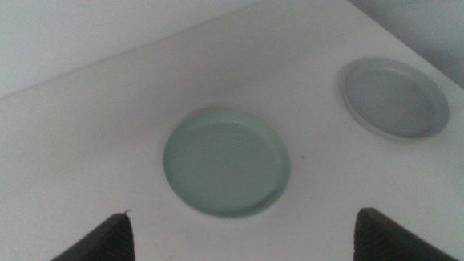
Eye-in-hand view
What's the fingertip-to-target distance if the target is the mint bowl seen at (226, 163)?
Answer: 417 mm
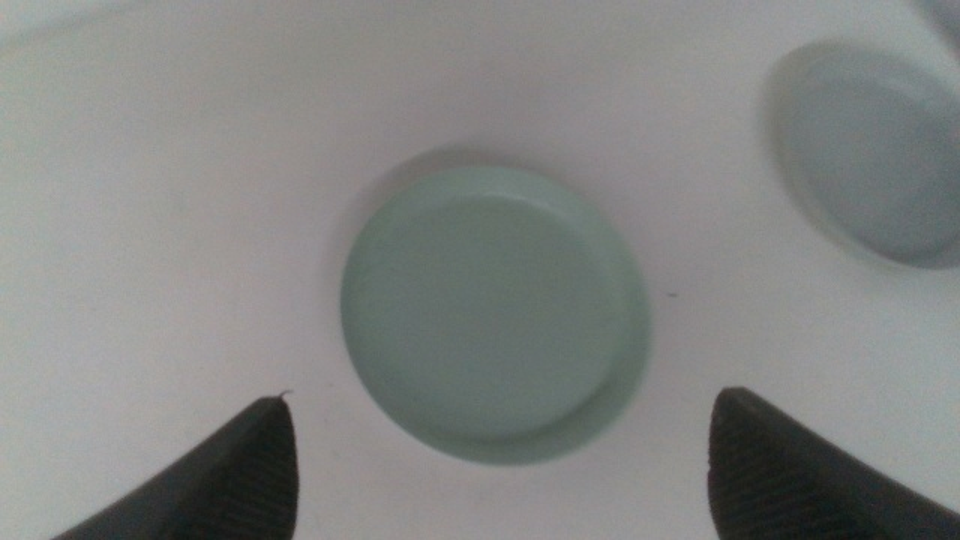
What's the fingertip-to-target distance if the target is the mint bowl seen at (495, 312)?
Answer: 292 mm
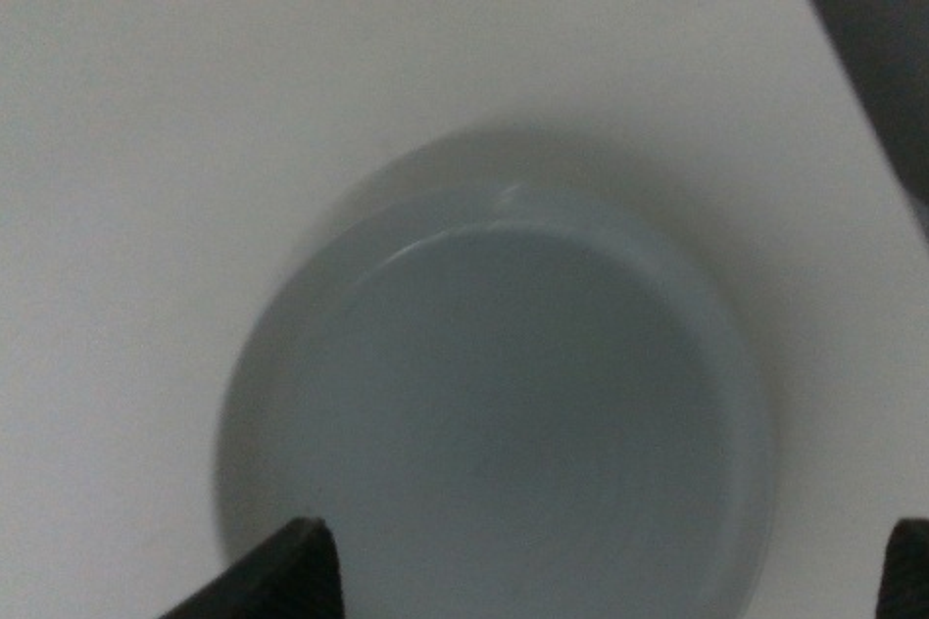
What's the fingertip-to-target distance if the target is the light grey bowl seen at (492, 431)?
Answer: 181 mm
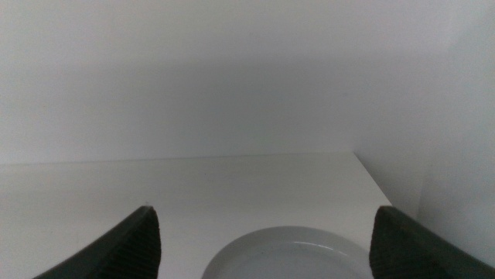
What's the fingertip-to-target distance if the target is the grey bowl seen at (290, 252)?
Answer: 299 mm
